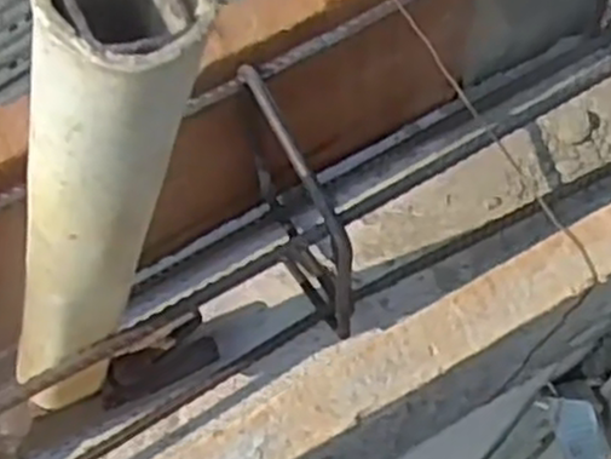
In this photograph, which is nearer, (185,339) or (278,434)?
(278,434)

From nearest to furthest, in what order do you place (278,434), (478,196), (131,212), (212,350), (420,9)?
(131,212), (278,434), (420,9), (212,350), (478,196)

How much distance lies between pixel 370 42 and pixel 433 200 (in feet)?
0.296

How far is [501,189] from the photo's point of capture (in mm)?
391

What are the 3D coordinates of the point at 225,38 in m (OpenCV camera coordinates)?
(-0.026, -0.062, 0.289)

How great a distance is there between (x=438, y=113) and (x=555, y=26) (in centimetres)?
7.3

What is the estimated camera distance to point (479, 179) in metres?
0.394

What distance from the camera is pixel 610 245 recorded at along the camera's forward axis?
24.9cm

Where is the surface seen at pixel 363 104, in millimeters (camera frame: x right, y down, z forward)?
(24, -51, 366)

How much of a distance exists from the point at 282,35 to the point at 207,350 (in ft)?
0.422

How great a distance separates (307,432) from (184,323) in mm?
135

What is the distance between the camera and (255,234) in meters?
0.383

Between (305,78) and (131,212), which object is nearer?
(131,212)

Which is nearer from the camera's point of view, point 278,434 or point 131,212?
point 131,212

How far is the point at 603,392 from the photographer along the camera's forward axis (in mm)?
620

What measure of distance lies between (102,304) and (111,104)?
0.099 meters

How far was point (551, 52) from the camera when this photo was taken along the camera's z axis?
0.419 meters

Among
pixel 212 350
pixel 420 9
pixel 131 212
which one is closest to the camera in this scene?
pixel 131 212

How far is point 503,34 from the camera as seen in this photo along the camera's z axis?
403mm

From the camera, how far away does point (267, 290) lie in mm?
384

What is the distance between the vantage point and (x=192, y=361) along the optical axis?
0.349 meters

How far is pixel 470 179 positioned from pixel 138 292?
152 millimetres

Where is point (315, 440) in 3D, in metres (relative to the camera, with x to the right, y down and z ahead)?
(0.003, 0.055, 0.233)
